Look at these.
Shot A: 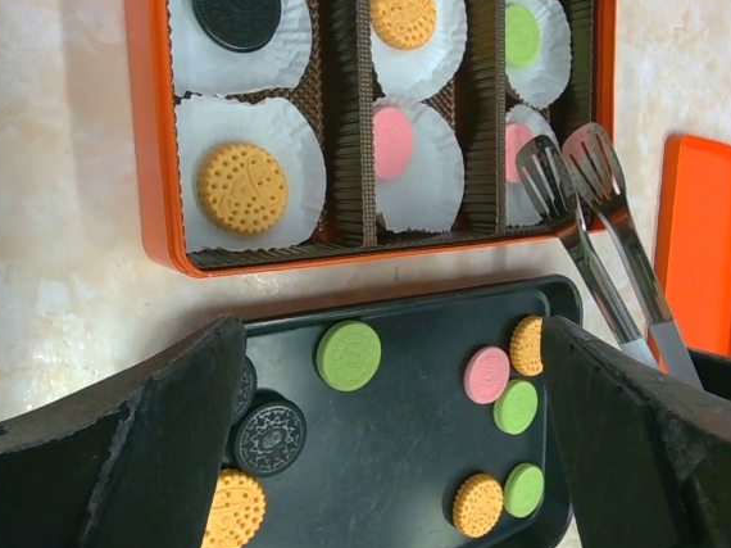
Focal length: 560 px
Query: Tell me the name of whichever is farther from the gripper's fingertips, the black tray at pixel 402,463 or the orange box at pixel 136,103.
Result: the black tray
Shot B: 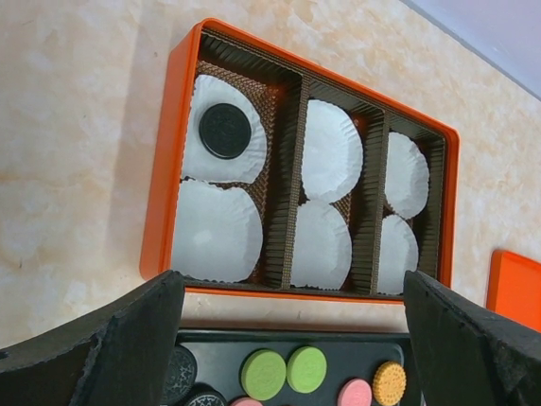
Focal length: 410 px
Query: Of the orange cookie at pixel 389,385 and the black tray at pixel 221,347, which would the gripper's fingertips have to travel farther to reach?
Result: the orange cookie
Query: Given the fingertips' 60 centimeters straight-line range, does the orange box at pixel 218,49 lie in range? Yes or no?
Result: yes
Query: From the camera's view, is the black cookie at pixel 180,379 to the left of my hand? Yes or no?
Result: yes
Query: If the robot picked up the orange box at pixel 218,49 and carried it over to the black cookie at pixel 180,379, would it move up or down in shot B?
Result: down
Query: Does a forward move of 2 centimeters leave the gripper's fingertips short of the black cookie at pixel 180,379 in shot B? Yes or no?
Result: yes
